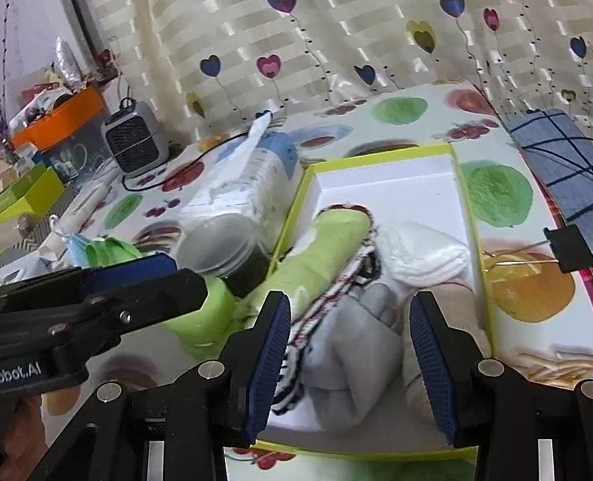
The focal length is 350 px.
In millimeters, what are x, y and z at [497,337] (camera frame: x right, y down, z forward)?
(126, 66, 194)

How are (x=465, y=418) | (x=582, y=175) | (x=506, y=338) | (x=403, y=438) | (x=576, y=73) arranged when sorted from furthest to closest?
(x=576, y=73) → (x=582, y=175) → (x=506, y=338) → (x=403, y=438) → (x=465, y=418)

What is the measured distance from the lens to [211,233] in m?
0.289

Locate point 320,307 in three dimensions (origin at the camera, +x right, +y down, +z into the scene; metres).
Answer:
(0.013, 0.038, 0.200)

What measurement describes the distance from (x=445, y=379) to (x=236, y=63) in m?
0.713

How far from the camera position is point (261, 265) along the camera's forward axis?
28.2cm

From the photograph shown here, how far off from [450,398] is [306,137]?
18.92 inches

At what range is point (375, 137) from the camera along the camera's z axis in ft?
1.451

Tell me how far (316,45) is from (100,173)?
2.040ft

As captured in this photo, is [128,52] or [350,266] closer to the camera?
[350,266]

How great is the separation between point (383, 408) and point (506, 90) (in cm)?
69.6

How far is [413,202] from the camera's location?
31.9 cm

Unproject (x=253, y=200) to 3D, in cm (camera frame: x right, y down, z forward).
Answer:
(-3.8, -3.4, 30.7)

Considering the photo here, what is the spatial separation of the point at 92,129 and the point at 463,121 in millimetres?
894

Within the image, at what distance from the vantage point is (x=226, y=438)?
7.2cm

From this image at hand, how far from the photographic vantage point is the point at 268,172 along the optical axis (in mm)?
340

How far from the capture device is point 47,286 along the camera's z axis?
0.519ft

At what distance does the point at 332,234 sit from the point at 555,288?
6.47 inches

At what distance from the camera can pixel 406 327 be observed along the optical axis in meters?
0.191

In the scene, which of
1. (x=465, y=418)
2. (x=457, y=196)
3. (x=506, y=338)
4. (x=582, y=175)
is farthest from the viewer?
(x=582, y=175)

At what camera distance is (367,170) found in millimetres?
357

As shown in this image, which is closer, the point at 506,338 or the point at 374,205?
the point at 506,338

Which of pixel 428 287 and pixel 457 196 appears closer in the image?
pixel 428 287
